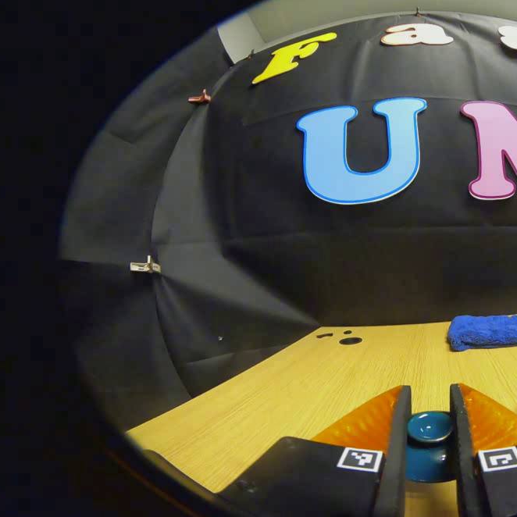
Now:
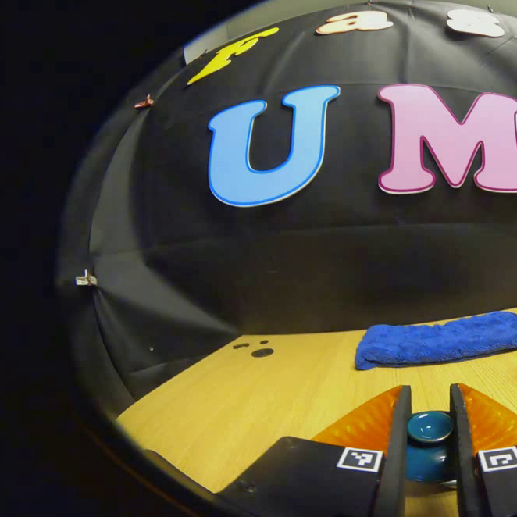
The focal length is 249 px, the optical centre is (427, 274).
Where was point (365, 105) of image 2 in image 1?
[450, 119]
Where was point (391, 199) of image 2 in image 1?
[478, 204]
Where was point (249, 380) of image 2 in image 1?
[347, 362]
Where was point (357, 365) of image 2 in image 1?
[452, 348]
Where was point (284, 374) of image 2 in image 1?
[382, 357]
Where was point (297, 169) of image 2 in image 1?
[396, 173]
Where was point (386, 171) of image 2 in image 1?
[475, 179]
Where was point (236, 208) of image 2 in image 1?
[335, 206]
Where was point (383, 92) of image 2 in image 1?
[465, 108]
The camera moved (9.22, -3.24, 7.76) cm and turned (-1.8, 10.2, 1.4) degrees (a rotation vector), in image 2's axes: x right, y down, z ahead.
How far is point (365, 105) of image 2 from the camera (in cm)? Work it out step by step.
Match in image 1: (450, 119)
Lens distortion: too large to triangulate
Depth by eye ≈ 41.8 cm
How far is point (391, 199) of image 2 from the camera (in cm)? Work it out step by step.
Match in image 1: (478, 204)
Lens distortion: too large to triangulate
Depth by eye ≈ 50.0 cm
